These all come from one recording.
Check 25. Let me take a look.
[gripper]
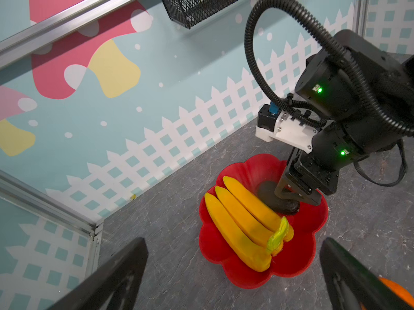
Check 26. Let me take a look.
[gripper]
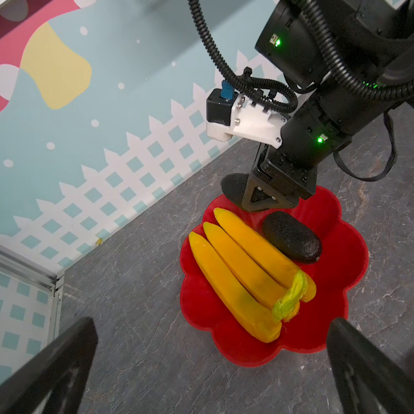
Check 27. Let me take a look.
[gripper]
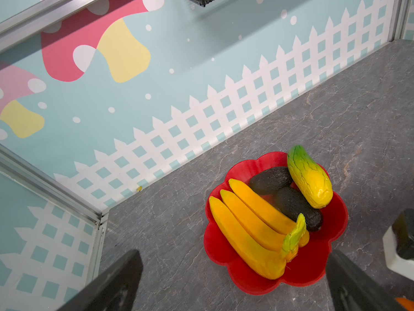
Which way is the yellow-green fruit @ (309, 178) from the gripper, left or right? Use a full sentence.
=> The side of the gripper that the yellow-green fruit @ (309, 178) is on is the right.
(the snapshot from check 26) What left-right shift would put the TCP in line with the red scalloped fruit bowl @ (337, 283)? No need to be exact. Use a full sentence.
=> The lateral offset of the red scalloped fruit bowl @ (337, 283) from the gripper fingertips is 15 centimeters to the right.
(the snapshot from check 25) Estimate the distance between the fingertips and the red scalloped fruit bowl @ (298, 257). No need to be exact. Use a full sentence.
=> The red scalloped fruit bowl @ (298, 257) lies roughly 23 centimeters from the fingertips.
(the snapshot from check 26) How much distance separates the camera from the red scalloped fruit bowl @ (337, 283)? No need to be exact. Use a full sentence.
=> Relative to the camera, the red scalloped fruit bowl @ (337, 283) sits at a depth of 27 centimeters.
